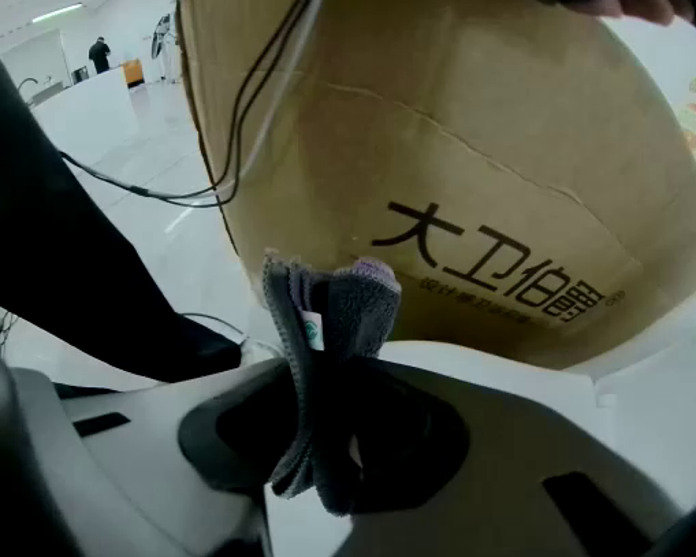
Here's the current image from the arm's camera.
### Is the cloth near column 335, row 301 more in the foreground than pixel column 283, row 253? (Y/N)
Y

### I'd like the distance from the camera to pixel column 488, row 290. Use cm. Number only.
24.3

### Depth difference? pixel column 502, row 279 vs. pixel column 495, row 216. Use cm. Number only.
5.4

